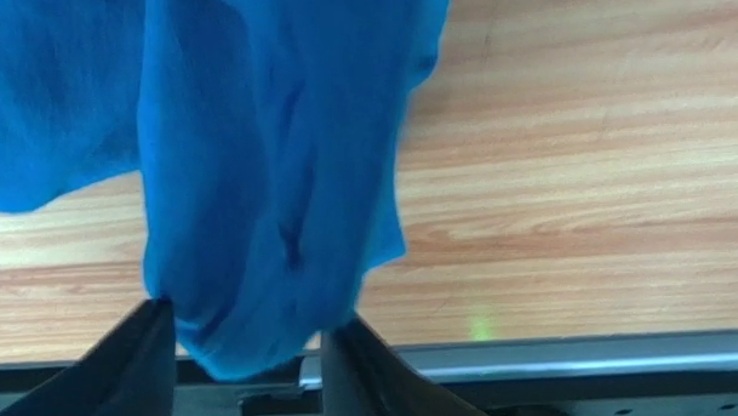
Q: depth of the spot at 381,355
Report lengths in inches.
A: Approx. 4.4 in
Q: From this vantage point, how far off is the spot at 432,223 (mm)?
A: Approx. 213 mm
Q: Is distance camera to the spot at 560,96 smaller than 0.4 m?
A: Yep
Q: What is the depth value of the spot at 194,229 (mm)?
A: Approx. 142 mm
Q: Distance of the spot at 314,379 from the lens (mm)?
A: Approx. 302 mm
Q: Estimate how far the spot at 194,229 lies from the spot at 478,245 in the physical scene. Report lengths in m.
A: Approx. 0.104 m
